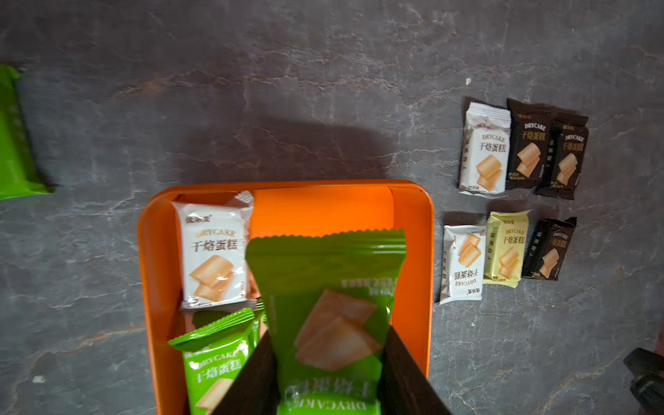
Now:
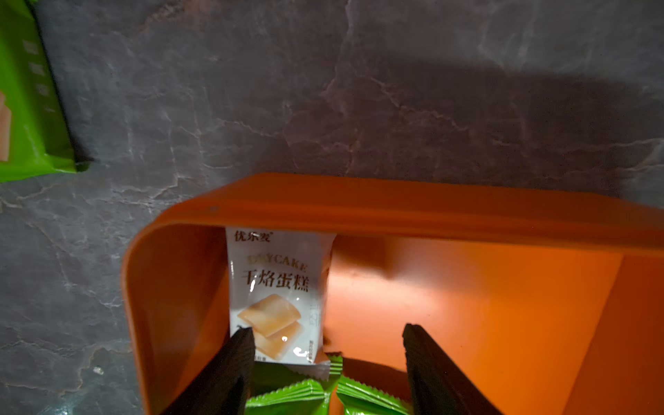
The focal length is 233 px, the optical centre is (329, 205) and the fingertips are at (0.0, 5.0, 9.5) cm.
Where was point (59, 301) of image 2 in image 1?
[1, 316]
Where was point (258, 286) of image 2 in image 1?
[203, 252]
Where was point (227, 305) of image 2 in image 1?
[178, 274]
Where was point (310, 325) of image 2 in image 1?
[241, 271]
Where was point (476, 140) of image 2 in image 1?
[319, 157]
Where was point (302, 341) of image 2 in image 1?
[236, 284]
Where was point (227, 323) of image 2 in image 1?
[181, 288]
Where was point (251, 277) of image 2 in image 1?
[198, 247]
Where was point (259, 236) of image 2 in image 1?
[202, 218]
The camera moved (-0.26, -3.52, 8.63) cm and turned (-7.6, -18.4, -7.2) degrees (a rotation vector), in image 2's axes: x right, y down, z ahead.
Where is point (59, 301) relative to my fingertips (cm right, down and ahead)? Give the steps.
Match in image 1: (1, 316)
Lens distortion: small
With the camera's turn undone = (1, 316) rotated by (7.6, 18.4, 7.2) degrees = (159, 230)
Parallax in x = 159 − 59 = 100 px
Pixels from centre = 159 − 329 = -170 px
Depth = (focal length × move right − pixels from centre × move ahead) ÷ parallax = (233 × (-0.26) − (-170) × 8.63) ÷ 100 = (-60.58 − (-1467.1)) ÷ 100 = 1406.52 ÷ 100 = 14.1 cm
Right of the camera ≈ -16.4 cm
Down from the camera ≈ 5.5 cm
From the fingertips = (right, down, depth) − fingertips = (-16.4, 5.5, 14.1) − (0.0, 5.0, 9.5) = (-16.4, 0.5, 4.6) cm
Would closing now pinch that exact spot? no
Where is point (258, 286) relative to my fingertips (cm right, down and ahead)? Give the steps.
Match in image 1: (203, 252)
Lens distortion: small
With the camera's turn undone = (203, 252) rotated by (7.6, 18.4, 7.2) degrees = (286, 207)
Parallax in y = 207 − 286 = -79 px
Pixels from centre = 207 − 205 = 2 px
Depth = (focal length × move down − pixels from centre × move ahead) ÷ parallax = (233 × (-3.52) − 2 × 8.63) ÷ (-79) = (-820.16 − 17.26) ÷ (-79) = -837.42 ÷ (-79) = 10.6 cm
Right of the camera ≈ -3.2 cm
Down from the camera ≈ 3.4 cm
From the fingertips = (right, down, depth) − fingertips = (-3.2, 3.4, 10.6) − (0.0, 5.0, 9.5) = (-3.2, -1.6, 1.1) cm
Would closing now pinch that exact spot? no
